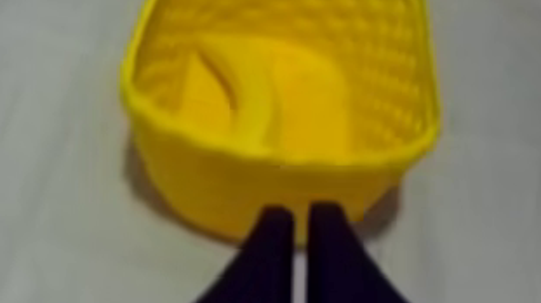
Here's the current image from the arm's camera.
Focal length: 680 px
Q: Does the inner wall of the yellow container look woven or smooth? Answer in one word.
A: Woven
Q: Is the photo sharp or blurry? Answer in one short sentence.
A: The photo is blurry.
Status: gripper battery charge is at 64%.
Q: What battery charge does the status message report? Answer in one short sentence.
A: The gripper battery charge is 64%.
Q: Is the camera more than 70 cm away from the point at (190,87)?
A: no
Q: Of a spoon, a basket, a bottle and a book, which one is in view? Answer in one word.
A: Basket
